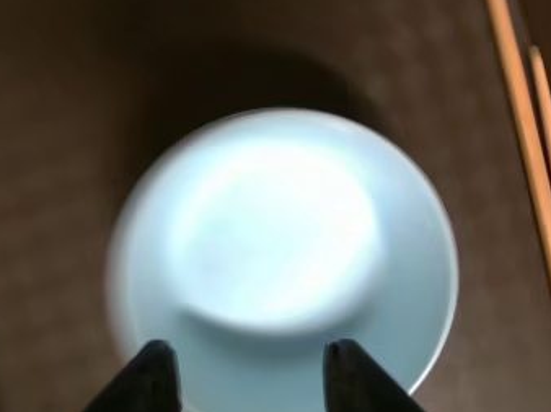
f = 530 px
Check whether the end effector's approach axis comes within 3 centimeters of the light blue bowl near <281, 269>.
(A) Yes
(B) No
B
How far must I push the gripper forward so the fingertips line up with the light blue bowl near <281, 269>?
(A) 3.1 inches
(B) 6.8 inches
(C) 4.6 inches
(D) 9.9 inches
C
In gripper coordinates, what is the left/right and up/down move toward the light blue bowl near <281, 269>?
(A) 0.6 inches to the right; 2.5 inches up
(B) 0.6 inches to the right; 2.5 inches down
B
